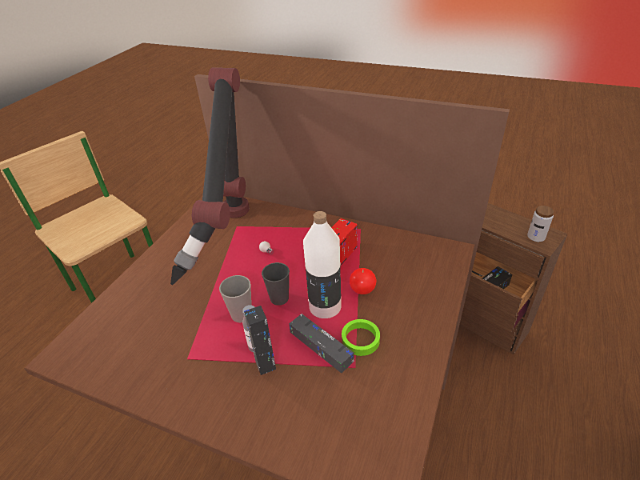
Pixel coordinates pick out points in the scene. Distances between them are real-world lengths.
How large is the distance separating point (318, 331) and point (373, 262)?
0.33 m

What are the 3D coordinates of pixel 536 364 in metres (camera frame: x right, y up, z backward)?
(1.018, -0.585, -2.135)

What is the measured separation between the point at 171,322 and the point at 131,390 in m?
0.21

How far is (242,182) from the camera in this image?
1.54 meters

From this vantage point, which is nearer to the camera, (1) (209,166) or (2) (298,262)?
(1) (209,166)

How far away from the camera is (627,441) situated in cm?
184.2

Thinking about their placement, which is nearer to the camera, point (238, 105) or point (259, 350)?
point (259, 350)

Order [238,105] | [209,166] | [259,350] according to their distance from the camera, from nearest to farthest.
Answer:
[259,350], [209,166], [238,105]

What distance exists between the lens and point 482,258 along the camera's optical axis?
205.8cm

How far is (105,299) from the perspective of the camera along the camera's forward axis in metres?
1.30

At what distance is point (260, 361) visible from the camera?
1051mm

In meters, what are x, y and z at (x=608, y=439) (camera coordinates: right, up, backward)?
(1.176, -0.814, -1.850)

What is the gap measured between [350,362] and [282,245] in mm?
496

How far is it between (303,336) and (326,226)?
0.29 m

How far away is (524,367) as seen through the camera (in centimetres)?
212.5

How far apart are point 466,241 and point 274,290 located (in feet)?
2.27

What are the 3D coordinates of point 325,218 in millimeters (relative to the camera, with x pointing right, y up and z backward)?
(12, 49, -1039)

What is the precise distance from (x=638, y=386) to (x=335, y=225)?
66.00 inches

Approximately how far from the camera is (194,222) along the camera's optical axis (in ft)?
3.85

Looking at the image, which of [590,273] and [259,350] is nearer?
[259,350]

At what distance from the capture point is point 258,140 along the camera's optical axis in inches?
62.41

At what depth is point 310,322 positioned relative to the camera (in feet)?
3.78

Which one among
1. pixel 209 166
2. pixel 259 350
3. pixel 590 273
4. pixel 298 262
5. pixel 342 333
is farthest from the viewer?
pixel 590 273
